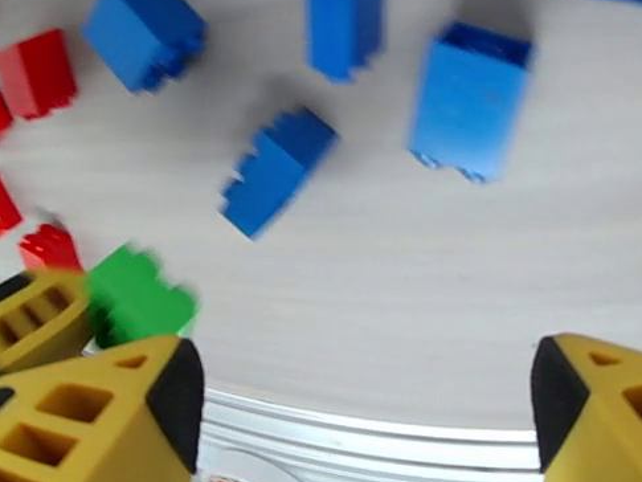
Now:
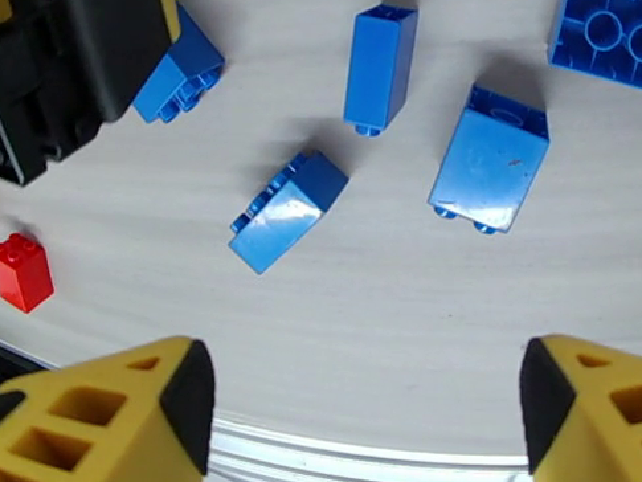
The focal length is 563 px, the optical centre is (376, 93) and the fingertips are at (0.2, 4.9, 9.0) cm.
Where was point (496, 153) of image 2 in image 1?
[474, 90]
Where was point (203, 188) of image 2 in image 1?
[199, 158]
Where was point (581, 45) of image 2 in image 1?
out of view
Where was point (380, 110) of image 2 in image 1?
[344, 54]
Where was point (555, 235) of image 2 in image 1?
[555, 179]
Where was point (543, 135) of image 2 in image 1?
[523, 65]
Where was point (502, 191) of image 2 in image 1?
[486, 132]
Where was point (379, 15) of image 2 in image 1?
out of view
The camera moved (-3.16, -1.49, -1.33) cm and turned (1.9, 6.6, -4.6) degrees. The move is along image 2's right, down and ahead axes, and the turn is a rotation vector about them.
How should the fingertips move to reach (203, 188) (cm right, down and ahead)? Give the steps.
Same point in image 1: (199, 158)
Lens distortion: small
With the camera's turn undone = (199, 158) rotated by (-1.9, -6.6, 4.6) degrees = (118, 163)
Disparity in x = 118 − 203 = -85 px
Pixels from centre = 118 − 376 = -258 px
Depth = (focal length × move right − pixels from centre × move ahead) ÷ disparity = (563 × (-3.16) − (-258) × (-1.33)) ÷ (-85) = (-1779.08 − 343.14) ÷ (-85) = -2122.22 ÷ (-85) = 25.0 cm
Right of the camera ≈ -8.0 cm
Down from the camera ≈ 4.4 cm
From the fingertips = (right, down, depth) − fingertips = (-8.0, 4.4, 25.0) − (0.2, 4.9, 9.0) = (-8.2, -0.5, 16.0) cm
Between the fingers? no
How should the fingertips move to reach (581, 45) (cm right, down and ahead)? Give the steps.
Same point in image 1: out of view, so can't triangulate
Depth by eye ≈ 18.2 cm
Right of the camera ≈ 7.0 cm
Down from the camera ≈ -1.6 cm
From the fingertips = (right, down, depth) − fingertips = (7.0, -1.6, 18.2) − (0.2, 4.9, 9.0) = (6.8, -6.5, 9.2) cm
Between the fingers? no
